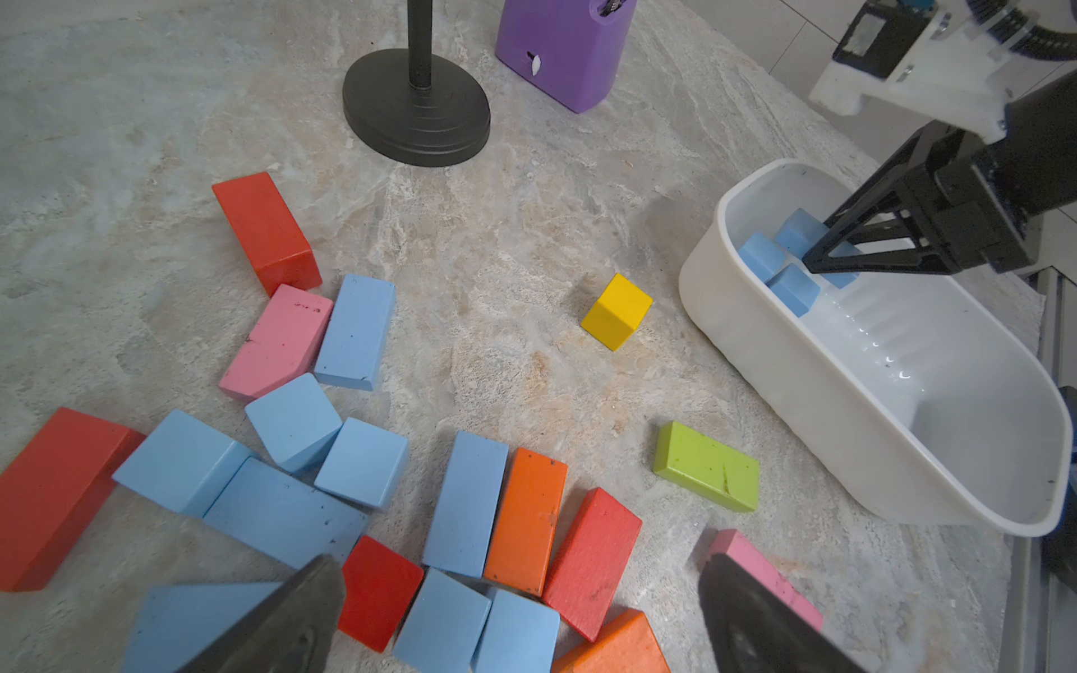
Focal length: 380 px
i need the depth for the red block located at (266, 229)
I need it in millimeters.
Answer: About 194 mm from the camera.
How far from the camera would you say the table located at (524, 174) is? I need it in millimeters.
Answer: Maybe 297 mm.
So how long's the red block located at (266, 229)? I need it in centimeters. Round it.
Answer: Looks like 6 cm.
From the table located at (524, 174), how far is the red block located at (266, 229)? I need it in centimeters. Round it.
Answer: The distance is about 18 cm.
